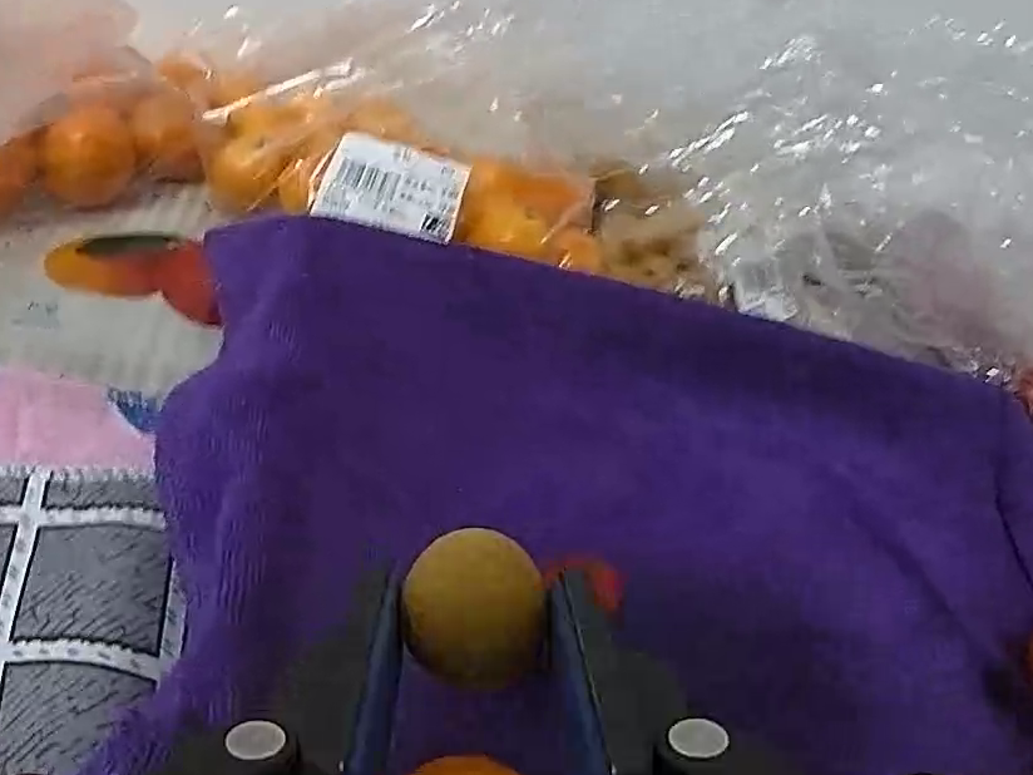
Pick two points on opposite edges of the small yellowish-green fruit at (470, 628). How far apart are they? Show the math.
Real size ≈ 2.4 cm
Opposite edges: (464, 685), (483, 530)
Size in pixels = √((483 − 464)² + (685 − 530)²) = 156 px
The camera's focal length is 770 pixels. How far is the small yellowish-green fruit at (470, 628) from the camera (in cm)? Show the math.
Depth = focal length × real size ÷ size in pixels = 770 × 2.4 ÷ 156 = 11.8 cm
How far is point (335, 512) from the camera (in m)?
0.175
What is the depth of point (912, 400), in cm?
29.5
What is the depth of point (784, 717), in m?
0.184
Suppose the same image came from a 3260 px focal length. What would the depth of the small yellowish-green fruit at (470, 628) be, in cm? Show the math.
Depth = focal length × real size ÷ size in pixels = 3260 × 2.4 ÷ 156 = 50.2 cm
